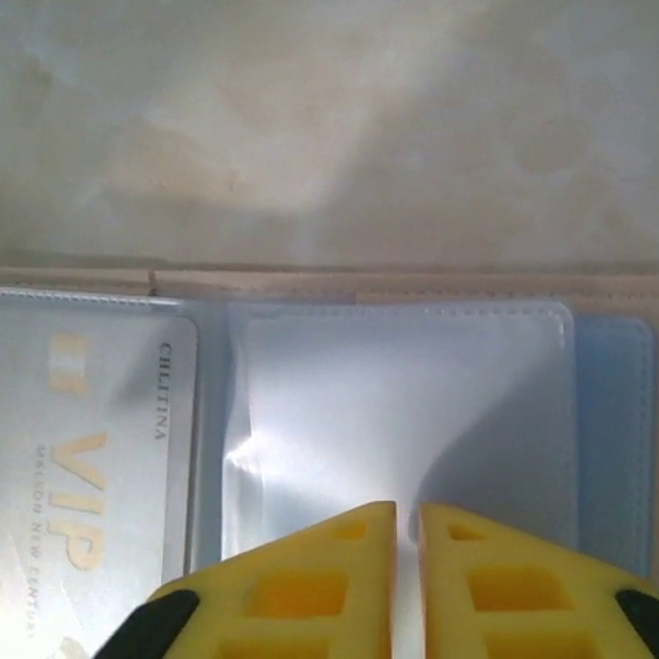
what's the in-plane offset to the pale credit card at (72, 387) from the tool tip's line
6.5 centimetres left, then 1.1 centimetres up

How far ahead of your fingertips is the pale credit card at (72, 387), counting only the way the gripper faces?
2.6 centimetres

